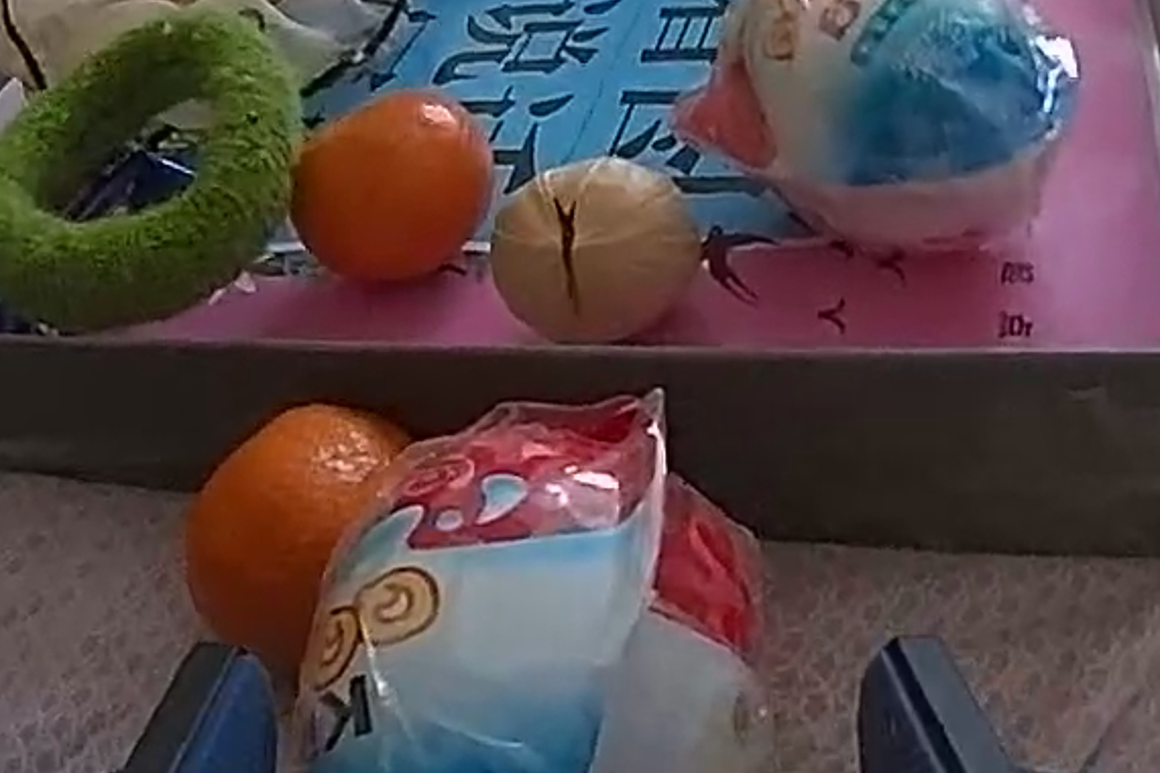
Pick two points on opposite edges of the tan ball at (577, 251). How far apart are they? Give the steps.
Actual size ≈ 3.2 cm
Opposite edges: (491, 251), (699, 251)
Size in pixels = 699 - 491 = 208 px
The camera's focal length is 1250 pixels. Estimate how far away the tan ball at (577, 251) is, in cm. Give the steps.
Depth = focal length * actual size / size in pixels = 1250 * 3.2 / 208 = 19.2 cm
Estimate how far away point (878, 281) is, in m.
0.20
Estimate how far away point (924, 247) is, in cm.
19.1
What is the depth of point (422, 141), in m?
0.22
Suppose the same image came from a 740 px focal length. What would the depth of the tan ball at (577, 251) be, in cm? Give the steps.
Depth = focal length * actual size / size in pixels = 740 * 3.2 / 208 = 11.4 cm
